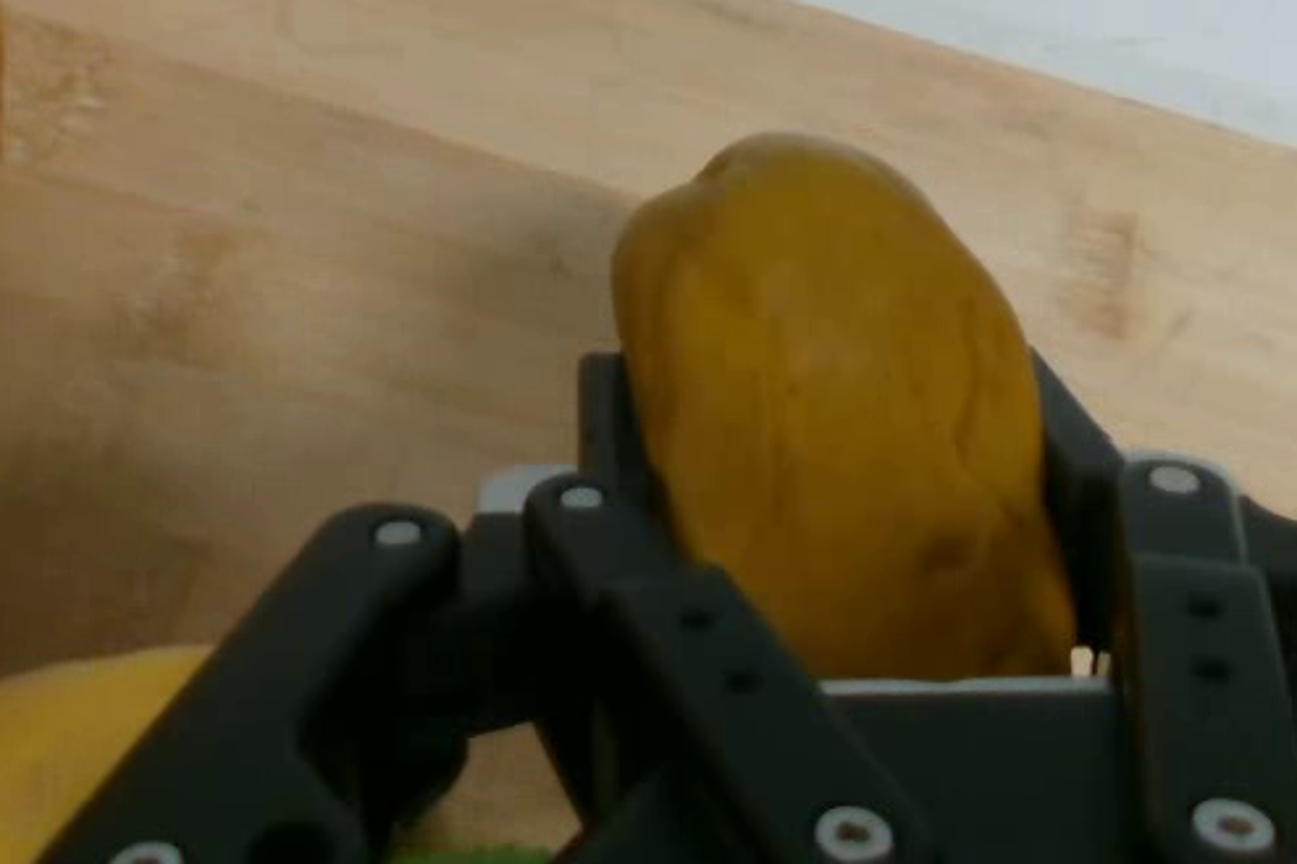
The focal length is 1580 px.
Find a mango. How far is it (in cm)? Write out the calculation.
Pixel: (844, 403)
Edges: (647, 447), (1036, 383)
Size in pixels = √((1036 - 647)² + (447 - 383)²) = 394 px
True size ≈ 4.1 cm
Distance = focal length × true size / size in pixels = 1580 × 4.1 / 394 = 16.4 cm
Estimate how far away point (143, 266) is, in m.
0.245
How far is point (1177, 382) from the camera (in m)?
0.257
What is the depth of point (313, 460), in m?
0.237
